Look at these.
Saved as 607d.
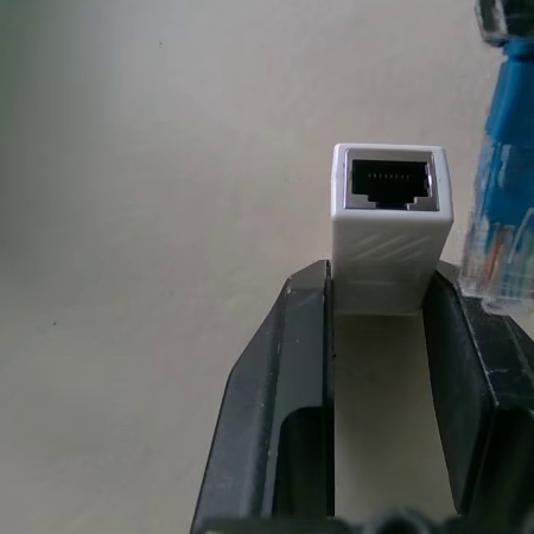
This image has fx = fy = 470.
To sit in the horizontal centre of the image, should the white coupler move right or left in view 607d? left
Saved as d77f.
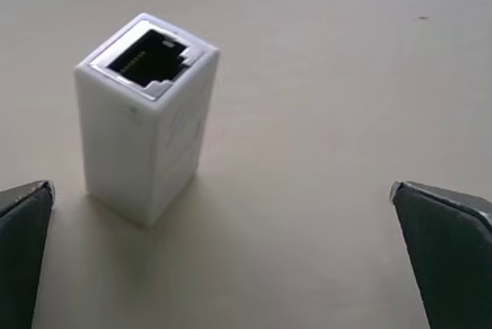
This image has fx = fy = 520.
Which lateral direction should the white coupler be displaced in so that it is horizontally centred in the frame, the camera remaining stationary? right
